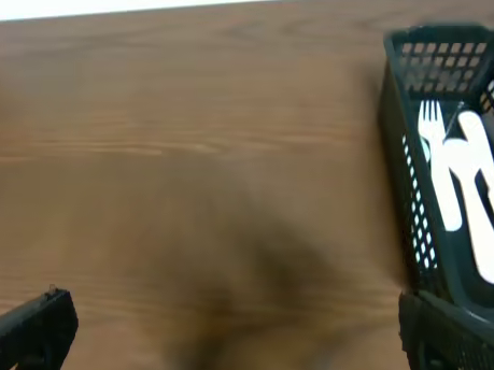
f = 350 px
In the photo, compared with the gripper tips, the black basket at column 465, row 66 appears higher.
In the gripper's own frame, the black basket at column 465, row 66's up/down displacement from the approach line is 2.4 cm up.
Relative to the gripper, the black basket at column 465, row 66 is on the right.
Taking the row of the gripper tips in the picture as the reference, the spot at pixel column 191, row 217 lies above it.
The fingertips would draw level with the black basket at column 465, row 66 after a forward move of 31.6 cm.
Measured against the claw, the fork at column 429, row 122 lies right.
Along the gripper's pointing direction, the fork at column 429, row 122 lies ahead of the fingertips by 29.8 cm.
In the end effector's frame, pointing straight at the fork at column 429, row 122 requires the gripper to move down.
